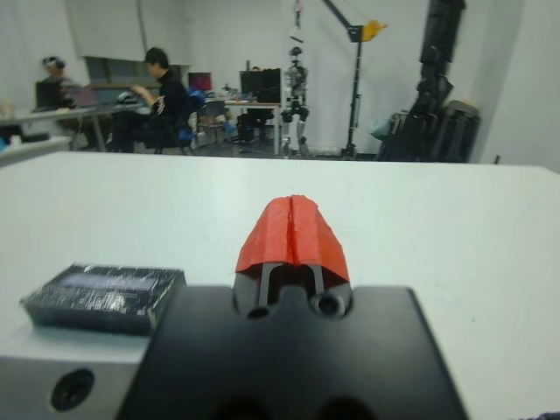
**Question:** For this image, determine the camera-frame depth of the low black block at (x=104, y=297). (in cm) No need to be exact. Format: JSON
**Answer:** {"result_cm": 21}

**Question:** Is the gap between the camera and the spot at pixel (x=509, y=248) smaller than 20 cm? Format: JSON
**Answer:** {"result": false}

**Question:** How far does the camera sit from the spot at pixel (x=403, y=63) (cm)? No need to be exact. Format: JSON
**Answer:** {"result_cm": 288}

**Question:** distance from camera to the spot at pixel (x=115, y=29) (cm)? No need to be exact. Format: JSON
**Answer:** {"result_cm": 316}

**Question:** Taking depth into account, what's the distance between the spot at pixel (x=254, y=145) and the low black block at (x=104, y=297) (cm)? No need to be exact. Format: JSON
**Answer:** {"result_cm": 370}

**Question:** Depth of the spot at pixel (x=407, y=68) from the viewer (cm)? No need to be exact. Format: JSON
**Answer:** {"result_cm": 289}

